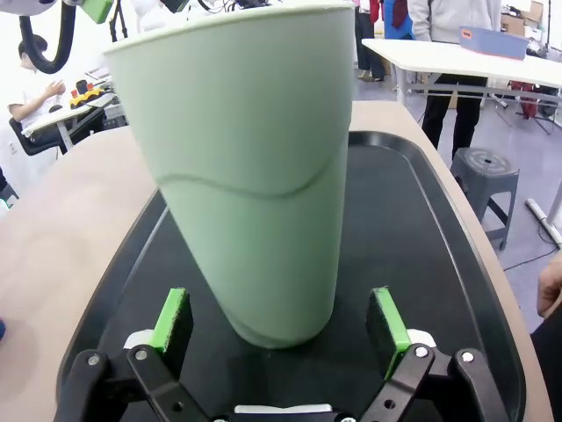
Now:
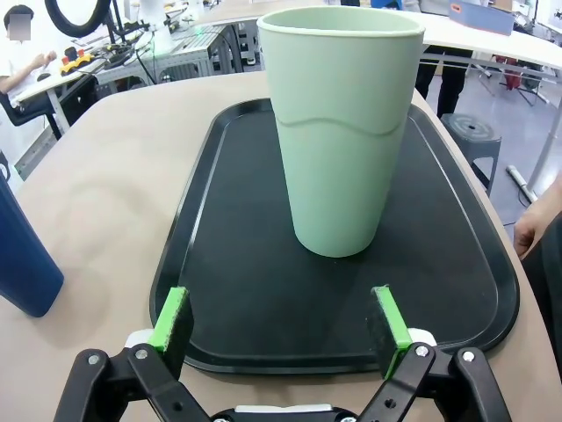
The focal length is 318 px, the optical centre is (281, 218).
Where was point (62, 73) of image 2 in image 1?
[72, 106]
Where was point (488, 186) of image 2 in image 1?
[506, 223]
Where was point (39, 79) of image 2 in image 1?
[50, 110]
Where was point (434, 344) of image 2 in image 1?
on the gripper
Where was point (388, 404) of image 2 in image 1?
on the gripper
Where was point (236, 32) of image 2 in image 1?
hidden
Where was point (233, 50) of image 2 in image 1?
hidden
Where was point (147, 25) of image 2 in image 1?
hidden
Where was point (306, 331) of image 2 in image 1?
out of view
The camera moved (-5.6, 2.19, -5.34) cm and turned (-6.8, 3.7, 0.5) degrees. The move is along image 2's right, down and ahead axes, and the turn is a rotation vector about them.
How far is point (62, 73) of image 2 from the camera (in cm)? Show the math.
Same point in image 1: (72, 106)
Lens distortion: too large to triangulate
Depth ≈ 127.4 cm
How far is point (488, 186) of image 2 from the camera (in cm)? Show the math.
Same point in image 1: (506, 223)
Lens distortion: too large to triangulate
Depth ≈ 133.2 cm
